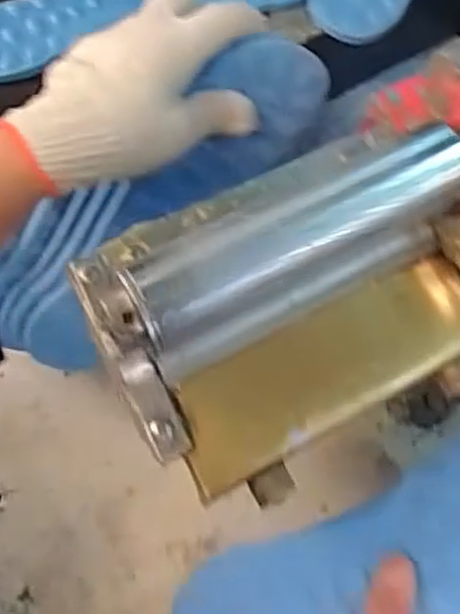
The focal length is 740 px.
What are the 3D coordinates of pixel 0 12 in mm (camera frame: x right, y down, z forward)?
(-162, -207, 501)

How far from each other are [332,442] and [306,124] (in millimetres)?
211

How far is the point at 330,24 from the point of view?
1.675ft

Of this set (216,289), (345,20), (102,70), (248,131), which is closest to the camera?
(216,289)

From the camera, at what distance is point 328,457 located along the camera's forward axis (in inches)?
20.08

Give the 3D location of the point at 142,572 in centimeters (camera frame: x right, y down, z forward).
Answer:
(-5.5, 16.3, 49.7)

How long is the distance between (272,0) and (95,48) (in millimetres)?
193

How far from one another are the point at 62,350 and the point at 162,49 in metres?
0.202

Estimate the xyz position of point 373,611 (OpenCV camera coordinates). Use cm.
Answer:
(6.8, 14.0, 37.4)

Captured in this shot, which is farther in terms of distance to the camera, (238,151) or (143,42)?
(238,151)

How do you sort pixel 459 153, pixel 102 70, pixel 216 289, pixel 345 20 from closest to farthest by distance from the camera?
pixel 216 289 < pixel 459 153 < pixel 102 70 < pixel 345 20

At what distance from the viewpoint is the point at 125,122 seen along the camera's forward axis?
358mm

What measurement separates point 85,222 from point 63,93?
9.1cm

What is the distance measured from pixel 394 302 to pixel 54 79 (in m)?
0.204

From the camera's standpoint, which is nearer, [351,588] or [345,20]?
[351,588]

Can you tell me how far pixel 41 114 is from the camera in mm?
363

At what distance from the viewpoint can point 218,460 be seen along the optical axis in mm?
322

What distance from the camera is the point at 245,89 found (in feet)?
1.362

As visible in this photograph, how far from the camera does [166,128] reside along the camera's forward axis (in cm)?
36.8

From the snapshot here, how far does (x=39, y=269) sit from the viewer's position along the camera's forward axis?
0.458m

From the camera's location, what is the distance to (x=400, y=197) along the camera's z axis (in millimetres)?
314

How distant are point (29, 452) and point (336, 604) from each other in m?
0.236
